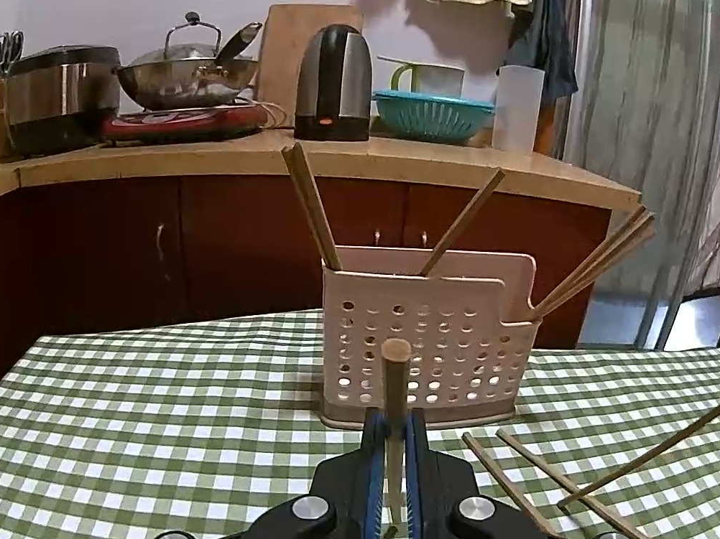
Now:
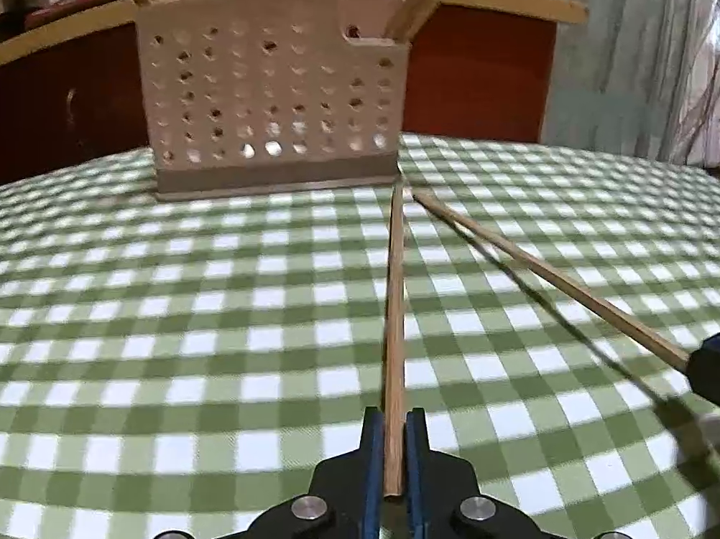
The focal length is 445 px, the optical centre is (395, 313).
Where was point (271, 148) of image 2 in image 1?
[430, 399]
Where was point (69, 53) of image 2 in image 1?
[161, 188]
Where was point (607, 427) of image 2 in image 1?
out of view
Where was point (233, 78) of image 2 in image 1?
[412, 348]
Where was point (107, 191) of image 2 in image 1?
[262, 397]
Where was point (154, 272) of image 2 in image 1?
hidden
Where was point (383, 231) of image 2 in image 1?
[519, 475]
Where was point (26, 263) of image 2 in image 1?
[221, 481]
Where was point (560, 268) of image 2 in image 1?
[631, 498]
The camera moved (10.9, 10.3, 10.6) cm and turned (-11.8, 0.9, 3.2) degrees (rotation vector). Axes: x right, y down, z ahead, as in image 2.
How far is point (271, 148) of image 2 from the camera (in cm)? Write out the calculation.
Same point in image 1: (430, 399)
Lens distortion: too large to triangulate
Estimated depth ≈ 27.5 cm
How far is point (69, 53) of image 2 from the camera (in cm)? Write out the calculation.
Same point in image 1: (161, 188)
Lens distortion: too large to triangulate
Estimated depth ≈ 45.6 cm
